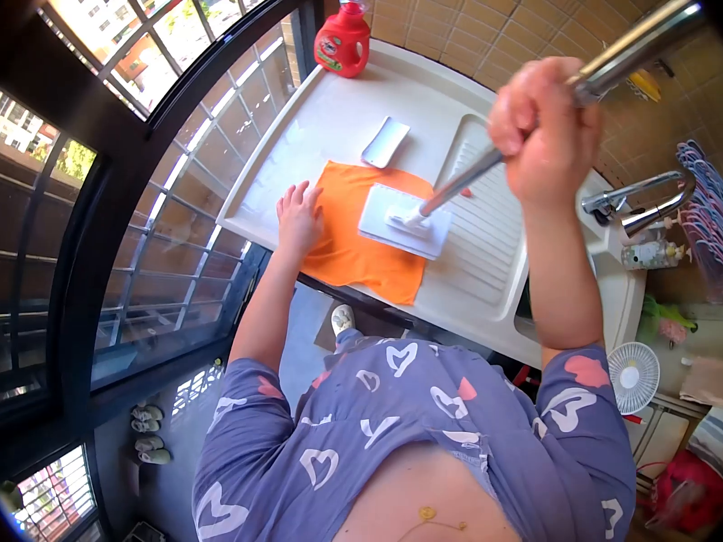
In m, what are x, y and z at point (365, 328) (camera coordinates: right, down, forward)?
(0.021, 0.312, 1.504)

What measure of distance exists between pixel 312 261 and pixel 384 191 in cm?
19.8

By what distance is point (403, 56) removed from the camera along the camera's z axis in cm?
56.8

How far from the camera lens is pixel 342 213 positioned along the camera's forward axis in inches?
22.06

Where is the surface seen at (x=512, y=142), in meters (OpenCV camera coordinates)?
(0.097, -0.084, 0.147)

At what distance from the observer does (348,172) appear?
1.918 feet

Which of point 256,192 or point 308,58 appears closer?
point 256,192

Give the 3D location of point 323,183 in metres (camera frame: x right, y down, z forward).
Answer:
(-0.079, -0.183, 0.556)

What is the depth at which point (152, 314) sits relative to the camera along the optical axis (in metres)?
0.925

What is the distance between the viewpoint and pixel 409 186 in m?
0.575

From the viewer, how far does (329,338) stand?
131.6cm

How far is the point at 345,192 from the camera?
1.837 ft

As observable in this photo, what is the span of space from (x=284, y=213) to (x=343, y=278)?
16.8 centimetres

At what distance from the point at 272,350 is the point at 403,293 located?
281 millimetres

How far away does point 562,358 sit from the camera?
23.7 cm

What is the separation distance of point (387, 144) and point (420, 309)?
355 mm

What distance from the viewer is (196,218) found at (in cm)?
153.8

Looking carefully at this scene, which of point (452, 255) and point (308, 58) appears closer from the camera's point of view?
point (452, 255)

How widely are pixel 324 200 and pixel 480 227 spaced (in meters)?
0.359

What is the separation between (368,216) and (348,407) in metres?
0.318
